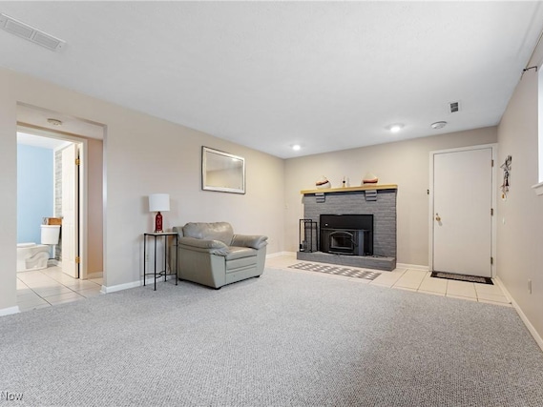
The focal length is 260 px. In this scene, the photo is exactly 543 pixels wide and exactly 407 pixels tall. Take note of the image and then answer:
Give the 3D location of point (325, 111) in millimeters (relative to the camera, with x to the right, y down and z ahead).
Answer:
(753, -1262, 3618)

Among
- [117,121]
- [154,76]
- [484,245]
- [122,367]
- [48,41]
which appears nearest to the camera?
[122,367]

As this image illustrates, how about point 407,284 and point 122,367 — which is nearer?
point 122,367

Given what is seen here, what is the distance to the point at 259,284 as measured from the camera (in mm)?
3723

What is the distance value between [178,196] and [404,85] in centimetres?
341

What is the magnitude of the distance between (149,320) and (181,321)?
12.2 inches

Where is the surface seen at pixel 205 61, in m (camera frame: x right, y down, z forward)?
(-0.60, -1.31, 2.43)

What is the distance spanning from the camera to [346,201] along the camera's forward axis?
5.51m

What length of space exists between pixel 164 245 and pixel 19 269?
281 centimetres

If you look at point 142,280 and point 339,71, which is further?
point 142,280

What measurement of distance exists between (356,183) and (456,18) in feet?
12.4

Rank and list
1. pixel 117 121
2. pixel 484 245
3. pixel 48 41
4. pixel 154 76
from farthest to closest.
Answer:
1. pixel 484 245
2. pixel 117 121
3. pixel 154 76
4. pixel 48 41

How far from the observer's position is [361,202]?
5339mm

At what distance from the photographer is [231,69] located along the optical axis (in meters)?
2.55

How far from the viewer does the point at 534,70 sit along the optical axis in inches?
85.1

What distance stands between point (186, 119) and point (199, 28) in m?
2.13

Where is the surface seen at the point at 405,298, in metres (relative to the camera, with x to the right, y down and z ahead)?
(1.56, 1.12, 3.05)

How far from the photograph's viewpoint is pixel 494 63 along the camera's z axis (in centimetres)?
240

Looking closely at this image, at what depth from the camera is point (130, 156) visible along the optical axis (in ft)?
11.7

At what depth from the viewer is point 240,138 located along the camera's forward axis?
493 centimetres

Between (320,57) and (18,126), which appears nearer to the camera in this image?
(320,57)

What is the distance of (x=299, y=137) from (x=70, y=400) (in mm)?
4387

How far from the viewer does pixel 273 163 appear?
627 cm
